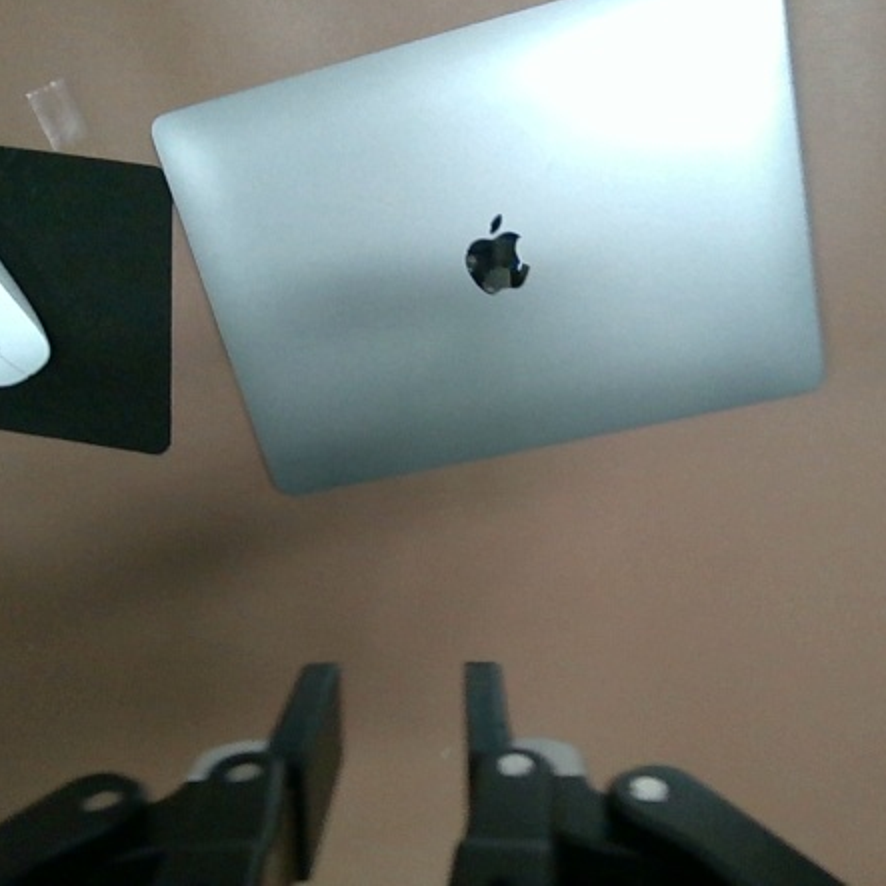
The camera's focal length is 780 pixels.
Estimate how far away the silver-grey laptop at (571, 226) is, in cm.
39.1
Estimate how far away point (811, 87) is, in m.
0.358
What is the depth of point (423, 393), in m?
0.418
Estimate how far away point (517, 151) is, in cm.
37.3
